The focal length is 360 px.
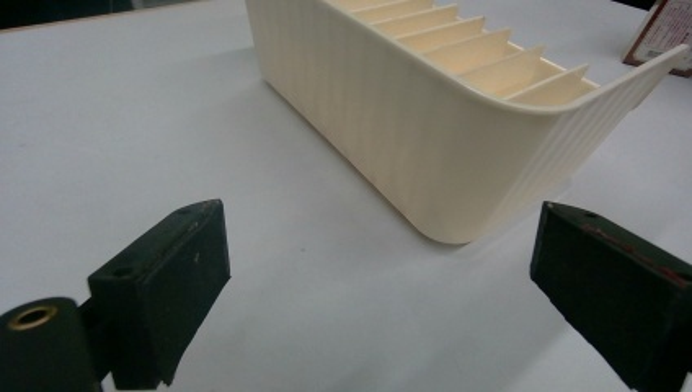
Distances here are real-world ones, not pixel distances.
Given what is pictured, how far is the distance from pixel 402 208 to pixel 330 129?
9.4 cm

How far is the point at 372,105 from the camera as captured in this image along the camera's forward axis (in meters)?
0.242

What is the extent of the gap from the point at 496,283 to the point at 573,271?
171 millimetres

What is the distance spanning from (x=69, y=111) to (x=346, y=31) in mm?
259

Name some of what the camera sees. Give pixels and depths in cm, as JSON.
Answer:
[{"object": "cream tray", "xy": [392, 115], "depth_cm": 23.0}]

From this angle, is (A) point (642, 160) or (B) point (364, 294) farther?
(A) point (642, 160)

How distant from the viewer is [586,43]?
547 mm

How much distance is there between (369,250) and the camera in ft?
0.814

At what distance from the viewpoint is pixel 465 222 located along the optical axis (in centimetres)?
24.0

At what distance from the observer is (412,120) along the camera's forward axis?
0.714 ft

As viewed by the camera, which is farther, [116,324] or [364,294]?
[364,294]

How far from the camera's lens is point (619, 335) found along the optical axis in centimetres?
7.2

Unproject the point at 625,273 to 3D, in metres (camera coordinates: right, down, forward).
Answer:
(0.055, 0.015, 0.069)

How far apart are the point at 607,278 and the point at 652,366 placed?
17 mm

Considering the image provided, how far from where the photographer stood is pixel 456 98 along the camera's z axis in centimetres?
18.3

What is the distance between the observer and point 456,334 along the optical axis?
0.213 m

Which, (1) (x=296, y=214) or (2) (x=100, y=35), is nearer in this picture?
(1) (x=296, y=214)

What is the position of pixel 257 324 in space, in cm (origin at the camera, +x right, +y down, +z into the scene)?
(-5.1, 7.3, 20.3)
